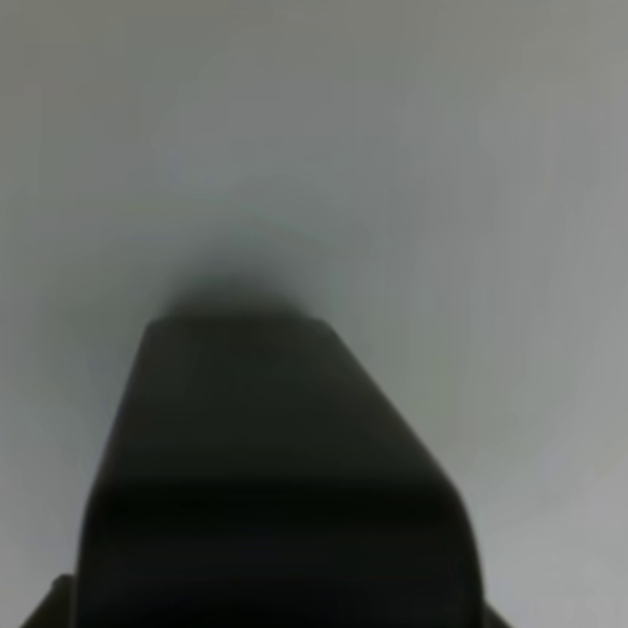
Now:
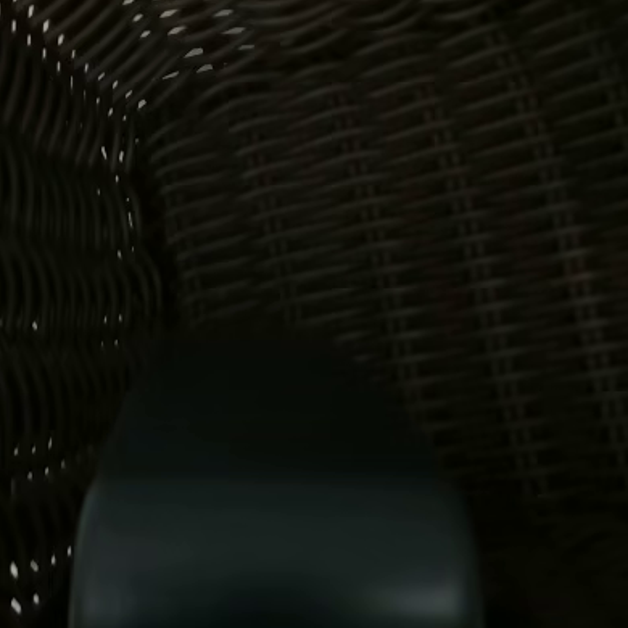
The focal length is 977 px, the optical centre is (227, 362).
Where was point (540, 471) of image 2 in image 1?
out of view
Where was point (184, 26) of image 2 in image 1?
out of view
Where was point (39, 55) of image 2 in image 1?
out of view
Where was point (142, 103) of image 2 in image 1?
out of view
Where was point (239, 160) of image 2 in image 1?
out of view
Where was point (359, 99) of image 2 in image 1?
out of view
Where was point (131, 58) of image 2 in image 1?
out of view
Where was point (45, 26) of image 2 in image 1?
out of view
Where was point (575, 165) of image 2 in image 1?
out of view
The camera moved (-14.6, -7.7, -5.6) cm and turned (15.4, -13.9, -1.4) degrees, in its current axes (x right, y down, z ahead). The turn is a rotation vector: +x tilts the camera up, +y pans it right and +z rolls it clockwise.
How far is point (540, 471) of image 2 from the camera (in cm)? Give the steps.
In image 1: out of view, so can't triangulate
Estimated depth ≈ 23.2 cm
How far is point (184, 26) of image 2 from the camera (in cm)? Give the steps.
In image 1: out of view, so can't triangulate
Estimated depth ≈ 23.5 cm
